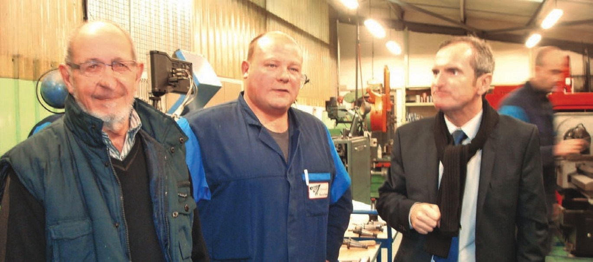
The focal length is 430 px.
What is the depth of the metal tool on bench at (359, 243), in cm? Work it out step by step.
Endpoints: (343, 241), (376, 244)
Physical span ≈ 21.8 cm
Span in the image = √((376 − 343)² + (244 − 241)²) = 33 px
Depth = focal length × physical span ÷ span in the image = 430 × 21.8 ÷ 33 = 284.1 cm
